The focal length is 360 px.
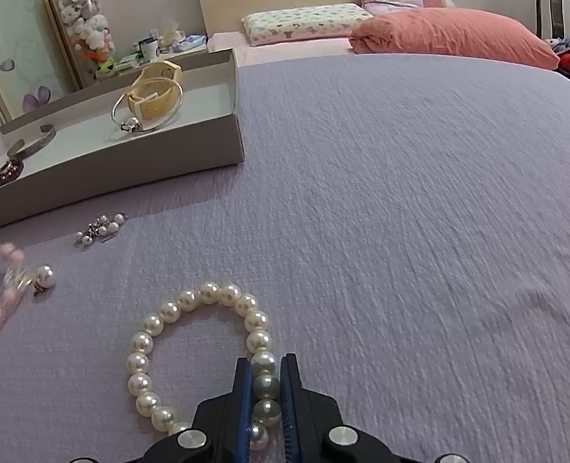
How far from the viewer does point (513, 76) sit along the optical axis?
1.195 feet

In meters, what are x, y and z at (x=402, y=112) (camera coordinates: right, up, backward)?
(0.095, 0.098, -0.272)

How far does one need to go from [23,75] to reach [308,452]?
196.5 cm

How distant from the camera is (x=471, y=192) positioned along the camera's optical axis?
192 millimetres

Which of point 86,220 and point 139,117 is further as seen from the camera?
point 139,117

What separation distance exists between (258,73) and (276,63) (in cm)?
3.8

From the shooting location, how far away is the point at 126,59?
5.739 ft

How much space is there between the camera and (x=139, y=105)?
0.969ft

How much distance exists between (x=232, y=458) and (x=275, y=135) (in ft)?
0.740

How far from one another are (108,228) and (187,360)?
0.343 feet

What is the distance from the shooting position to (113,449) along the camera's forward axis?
0.104 metres

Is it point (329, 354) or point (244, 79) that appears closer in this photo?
point (329, 354)

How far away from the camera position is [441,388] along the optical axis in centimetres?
11.2

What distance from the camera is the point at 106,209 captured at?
215 millimetres

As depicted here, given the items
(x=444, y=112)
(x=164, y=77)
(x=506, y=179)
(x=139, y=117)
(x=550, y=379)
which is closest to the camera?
(x=550, y=379)

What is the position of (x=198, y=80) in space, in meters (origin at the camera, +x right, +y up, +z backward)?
(-0.092, 0.169, -0.365)

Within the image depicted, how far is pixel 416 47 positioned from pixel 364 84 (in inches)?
33.13

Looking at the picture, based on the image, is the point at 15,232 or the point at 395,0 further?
the point at 395,0

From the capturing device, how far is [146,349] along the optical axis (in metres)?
0.133

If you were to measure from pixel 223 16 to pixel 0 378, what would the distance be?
216.1 cm

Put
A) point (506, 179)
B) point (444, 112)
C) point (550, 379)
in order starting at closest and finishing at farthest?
1. point (550, 379)
2. point (506, 179)
3. point (444, 112)

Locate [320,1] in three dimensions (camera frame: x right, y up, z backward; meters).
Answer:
(0.225, 1.379, -1.823)

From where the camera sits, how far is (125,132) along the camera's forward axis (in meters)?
0.302
